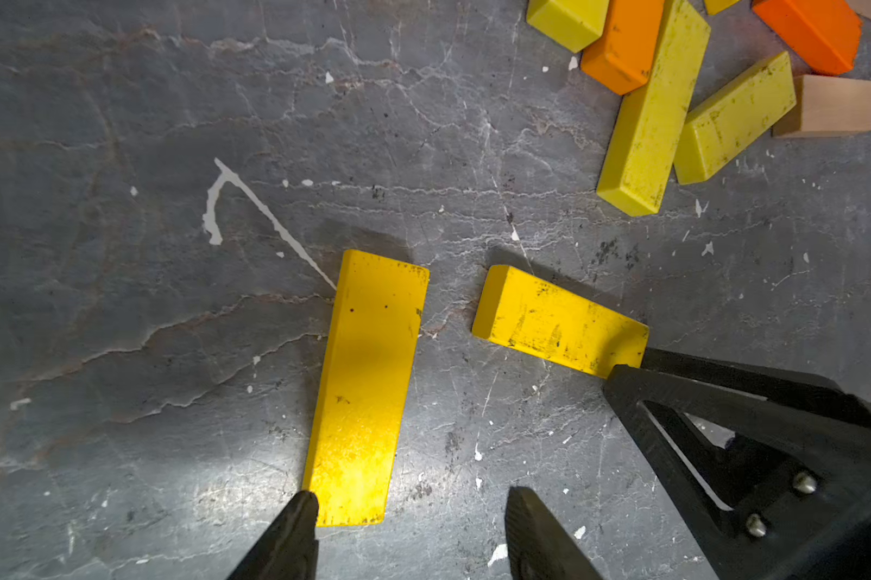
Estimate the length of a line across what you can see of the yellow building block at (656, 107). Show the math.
True size ~ 3.1 cm
Edge pixels: (624, 98), (685, 116)
Apparent size = sqrt((685 - 624)**2 + (116 - 98)**2) = 64 px
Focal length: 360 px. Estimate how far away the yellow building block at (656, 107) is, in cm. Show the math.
Distance = focal length * true size / apparent size = 360 * 3.1 / 64 = 17.4 cm
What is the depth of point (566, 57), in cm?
16.3
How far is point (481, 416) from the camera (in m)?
0.163
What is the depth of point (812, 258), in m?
0.257
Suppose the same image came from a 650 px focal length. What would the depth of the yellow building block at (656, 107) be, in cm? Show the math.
Distance = focal length * true size / apparent size = 650 * 3.1 / 64 = 31.5 cm
